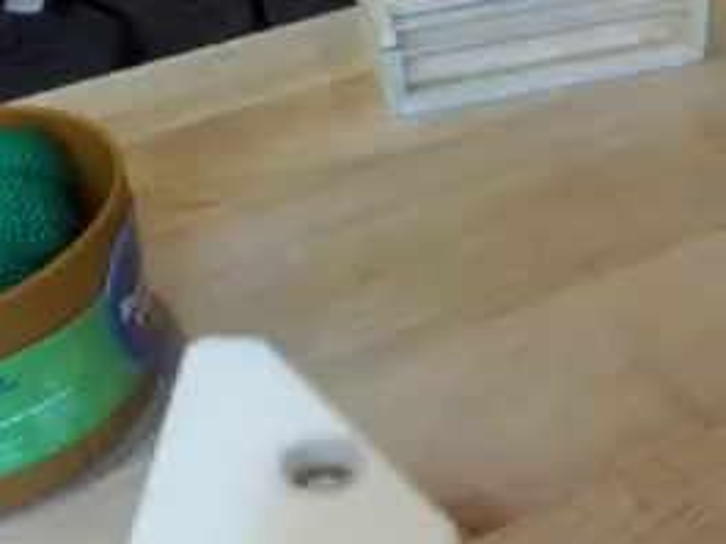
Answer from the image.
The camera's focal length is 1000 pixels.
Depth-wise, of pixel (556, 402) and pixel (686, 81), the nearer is pixel (556, 402).
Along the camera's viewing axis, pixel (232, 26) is 2654 mm out.
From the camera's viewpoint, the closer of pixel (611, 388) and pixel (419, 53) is pixel (611, 388).
